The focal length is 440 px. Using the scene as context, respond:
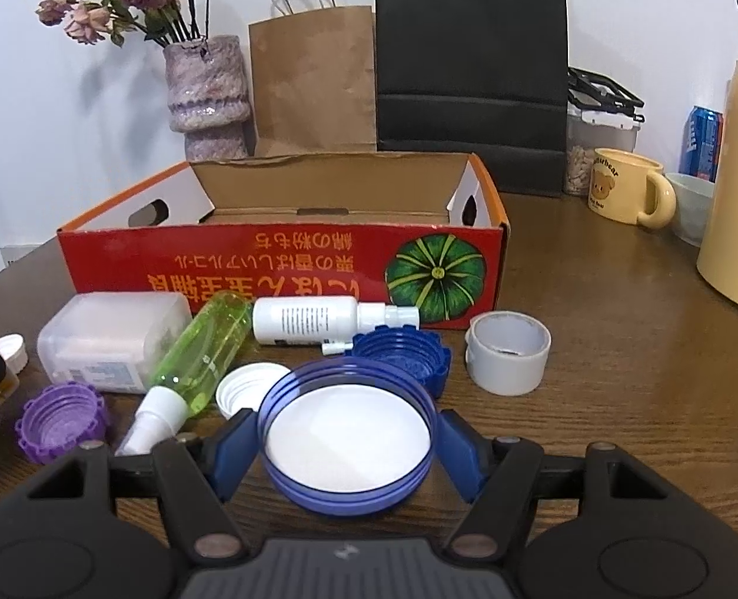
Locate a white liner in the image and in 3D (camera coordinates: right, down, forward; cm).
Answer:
[347,446], at (-0.7, 5.0, 14.2)

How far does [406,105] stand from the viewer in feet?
1.780

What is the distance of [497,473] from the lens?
0.258 feet

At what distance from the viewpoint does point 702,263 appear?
33.8 centimetres

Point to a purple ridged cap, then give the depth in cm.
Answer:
[62, 422], 17.9 cm

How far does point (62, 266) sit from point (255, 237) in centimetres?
31.3

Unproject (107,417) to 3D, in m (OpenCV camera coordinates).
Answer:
(-0.139, 0.062, 0.197)

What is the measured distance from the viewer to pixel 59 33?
656 millimetres

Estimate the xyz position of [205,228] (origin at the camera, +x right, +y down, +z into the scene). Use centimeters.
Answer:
(-10.2, -4.5, 25.8)

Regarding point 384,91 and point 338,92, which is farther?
point 338,92

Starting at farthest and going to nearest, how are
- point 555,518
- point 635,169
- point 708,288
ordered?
point 635,169 → point 708,288 → point 555,518

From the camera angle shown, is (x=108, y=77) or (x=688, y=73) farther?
(x=108, y=77)

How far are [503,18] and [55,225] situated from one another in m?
1.104

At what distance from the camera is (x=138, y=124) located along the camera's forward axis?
0.746 metres

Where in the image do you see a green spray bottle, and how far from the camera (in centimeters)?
[206,355], 21.6 centimeters

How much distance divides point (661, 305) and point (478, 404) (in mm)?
205

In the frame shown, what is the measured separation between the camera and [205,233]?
0.852 ft

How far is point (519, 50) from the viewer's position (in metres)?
0.474

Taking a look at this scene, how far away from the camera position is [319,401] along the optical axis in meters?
0.157

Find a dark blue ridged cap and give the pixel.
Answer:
(403,355)

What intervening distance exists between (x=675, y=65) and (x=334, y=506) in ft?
2.563
